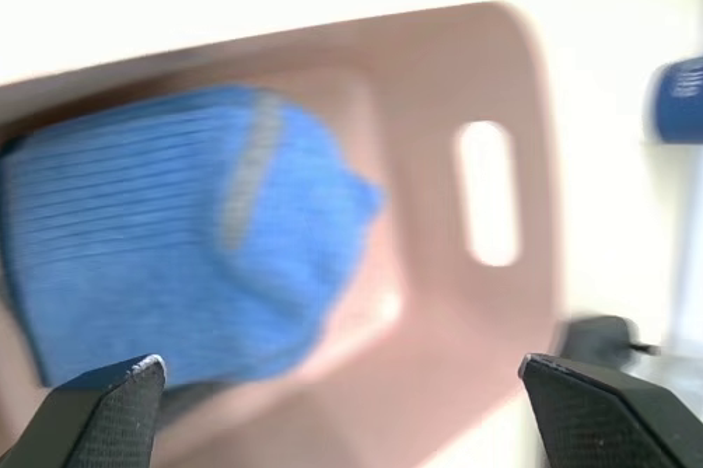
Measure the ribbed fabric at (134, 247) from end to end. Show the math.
Real size ≈ 12.0 cm
Opposite edges: (4, 267), (374, 212)
Size in the image = √((374 − 4)² + (267 − 212)²) = 374 px
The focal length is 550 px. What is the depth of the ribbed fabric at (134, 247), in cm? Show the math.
Depth = focal length × real size ÷ size in the image = 550 × 12.0 ÷ 374 = 17.6 cm
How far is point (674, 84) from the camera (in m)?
0.41
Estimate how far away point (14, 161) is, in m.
0.16
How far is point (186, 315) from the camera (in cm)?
17.6
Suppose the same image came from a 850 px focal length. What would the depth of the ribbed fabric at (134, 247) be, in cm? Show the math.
Depth = focal length × real size ÷ size in the image = 850 × 12.0 ÷ 374 = 27.3 cm
